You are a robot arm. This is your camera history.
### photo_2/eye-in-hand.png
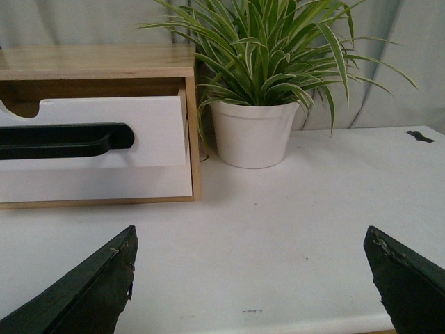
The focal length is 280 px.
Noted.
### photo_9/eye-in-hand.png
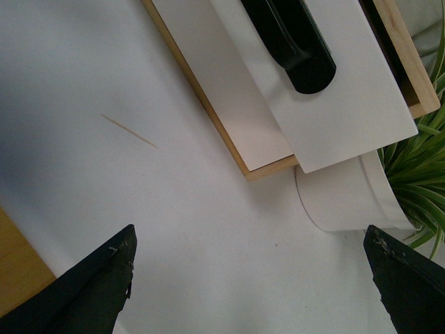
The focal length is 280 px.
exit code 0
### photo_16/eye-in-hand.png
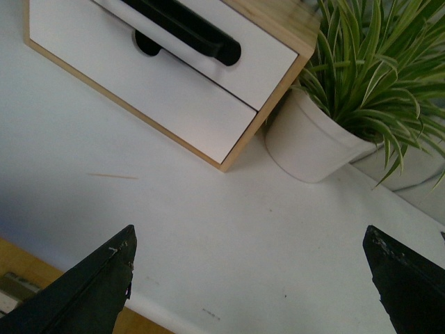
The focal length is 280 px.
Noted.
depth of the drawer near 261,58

About 0.30 metres

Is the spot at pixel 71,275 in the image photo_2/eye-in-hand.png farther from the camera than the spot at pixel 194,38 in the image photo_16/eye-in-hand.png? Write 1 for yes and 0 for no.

0

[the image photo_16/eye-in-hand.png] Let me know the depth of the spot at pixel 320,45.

About 0.40 metres

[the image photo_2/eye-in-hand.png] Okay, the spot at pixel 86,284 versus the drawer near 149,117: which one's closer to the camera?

The spot at pixel 86,284

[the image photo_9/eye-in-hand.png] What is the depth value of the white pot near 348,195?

About 0.39 metres

